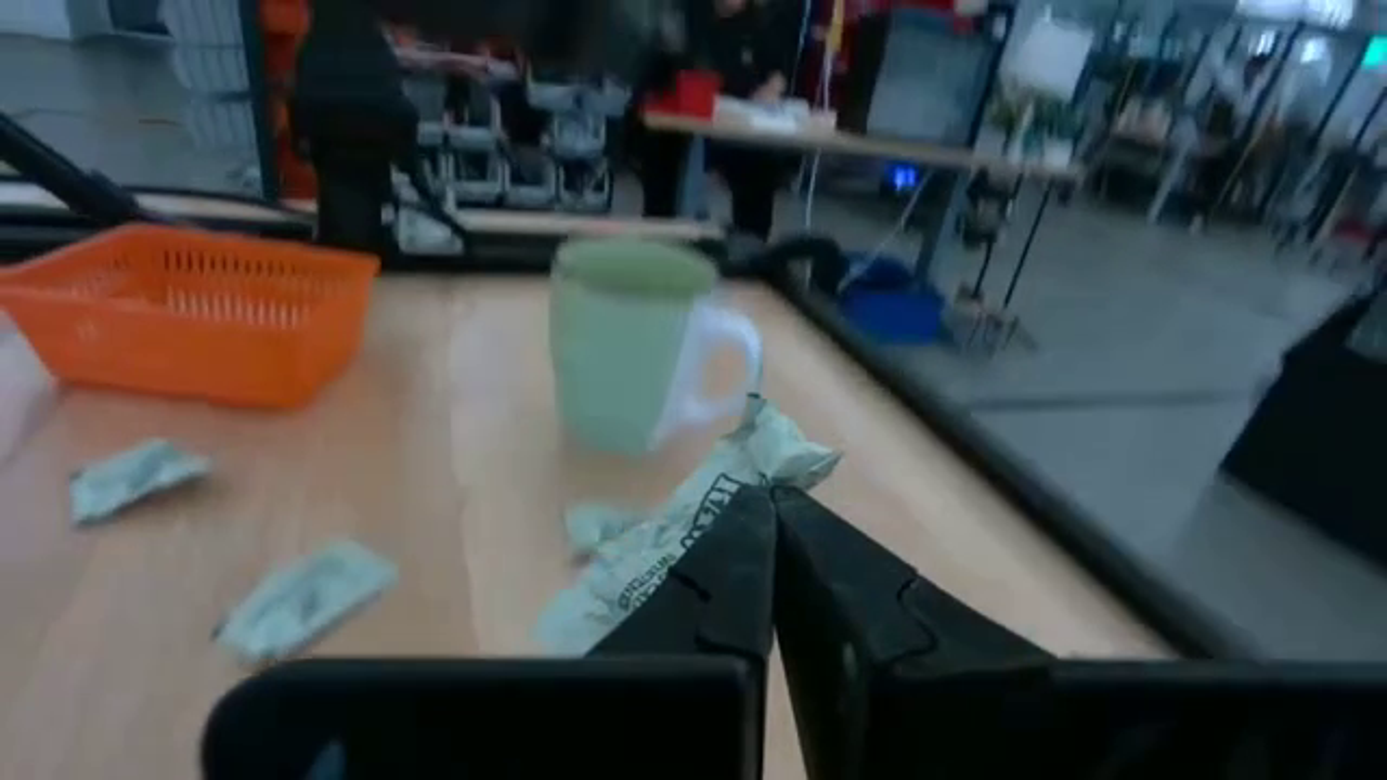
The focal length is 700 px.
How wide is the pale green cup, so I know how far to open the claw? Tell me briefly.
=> Close to 10.6 centimetres.
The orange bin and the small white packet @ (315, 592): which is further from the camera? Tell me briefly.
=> the orange bin
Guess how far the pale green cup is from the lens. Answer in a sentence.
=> Its depth is about 33.4 centimetres.
